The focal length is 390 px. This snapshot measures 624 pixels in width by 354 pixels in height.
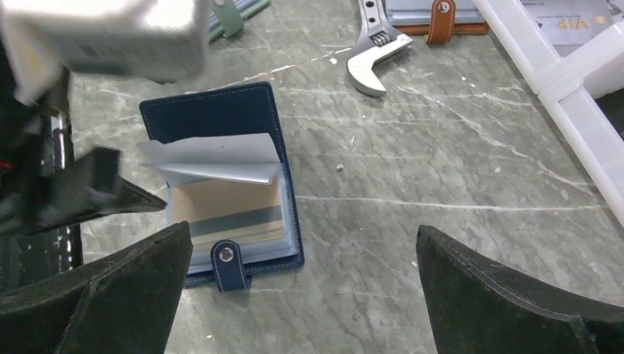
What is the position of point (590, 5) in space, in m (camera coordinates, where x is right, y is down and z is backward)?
(0.264, -0.162, -0.363)

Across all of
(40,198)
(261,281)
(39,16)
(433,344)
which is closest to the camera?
(39,16)

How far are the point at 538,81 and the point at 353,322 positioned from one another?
24.1cm

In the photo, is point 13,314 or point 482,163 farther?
point 482,163

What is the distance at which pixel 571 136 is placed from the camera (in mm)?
293

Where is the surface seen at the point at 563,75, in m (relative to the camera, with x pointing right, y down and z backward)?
(0.194, -0.079, -0.296)

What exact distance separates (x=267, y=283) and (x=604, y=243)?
0.856 feet

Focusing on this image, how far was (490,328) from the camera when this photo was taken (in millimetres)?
85

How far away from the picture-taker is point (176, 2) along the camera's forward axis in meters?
0.098

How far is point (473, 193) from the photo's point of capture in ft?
1.026

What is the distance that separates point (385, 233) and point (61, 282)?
0.245 m

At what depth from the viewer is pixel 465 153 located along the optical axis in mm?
326

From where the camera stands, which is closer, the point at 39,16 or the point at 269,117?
the point at 39,16

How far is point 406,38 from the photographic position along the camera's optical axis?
0.357 m

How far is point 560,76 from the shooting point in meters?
0.298

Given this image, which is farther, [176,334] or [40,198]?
[176,334]

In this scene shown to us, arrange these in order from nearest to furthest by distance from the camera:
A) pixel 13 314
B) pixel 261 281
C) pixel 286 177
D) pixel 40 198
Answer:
1. pixel 13 314
2. pixel 40 198
3. pixel 261 281
4. pixel 286 177

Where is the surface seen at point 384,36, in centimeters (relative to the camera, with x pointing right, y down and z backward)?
(6.8, -13.2, -36.4)

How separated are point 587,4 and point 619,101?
106 millimetres

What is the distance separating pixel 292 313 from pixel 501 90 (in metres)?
0.266

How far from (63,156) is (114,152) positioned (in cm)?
26.3

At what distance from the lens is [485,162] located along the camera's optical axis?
32.2cm

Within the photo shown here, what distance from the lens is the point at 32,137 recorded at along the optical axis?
6.64 inches
